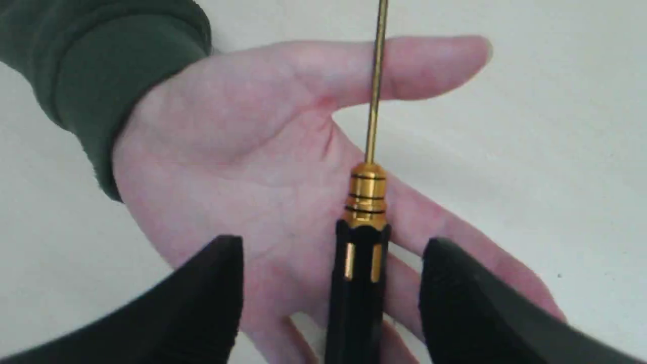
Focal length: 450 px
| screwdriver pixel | (361, 283) |
